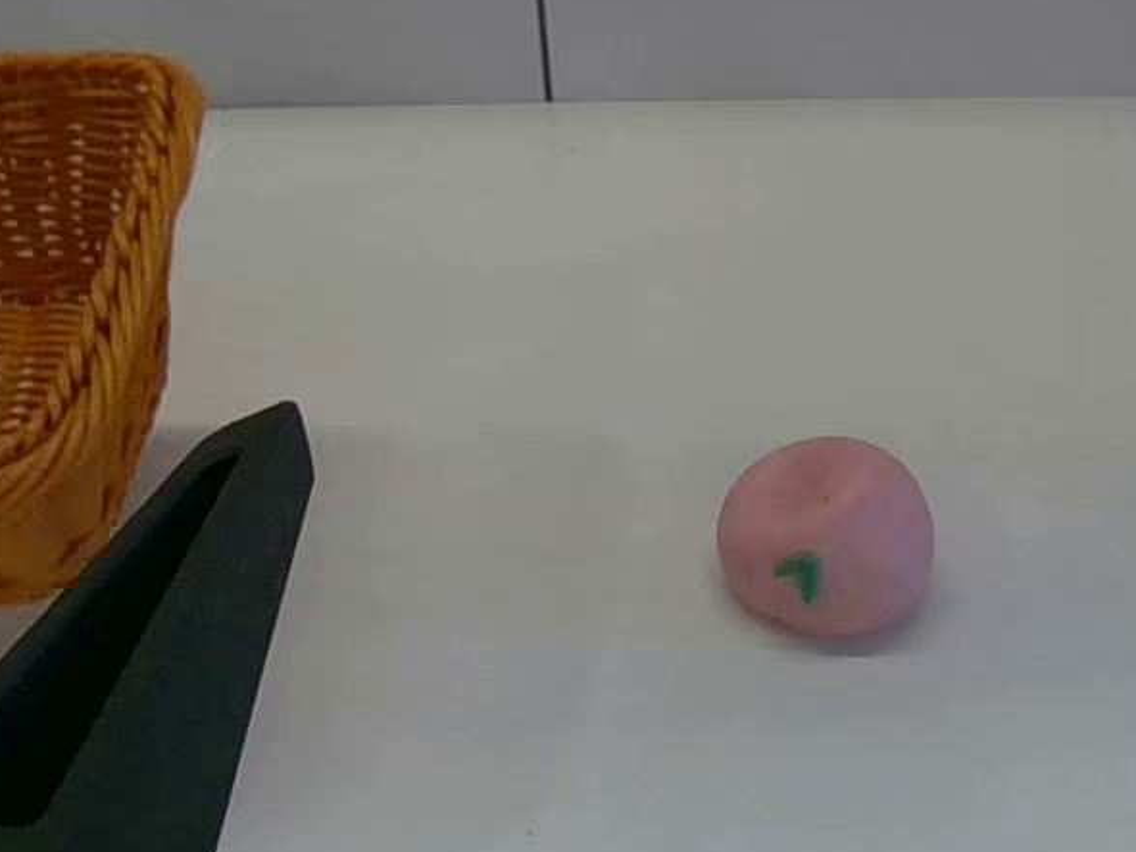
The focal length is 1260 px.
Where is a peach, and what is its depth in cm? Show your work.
Position in the image: (825, 535)
Opposite edges: (716, 542), (935, 542)
Size in pixels = 935 - 716 = 219 px
True size ≈ 6.3 cm
Distance = focal length × true size / size in pixels = 1260 × 6.3 / 219 = 36.2 cm
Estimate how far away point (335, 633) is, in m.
0.382
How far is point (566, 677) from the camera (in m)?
0.367
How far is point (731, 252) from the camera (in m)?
0.541
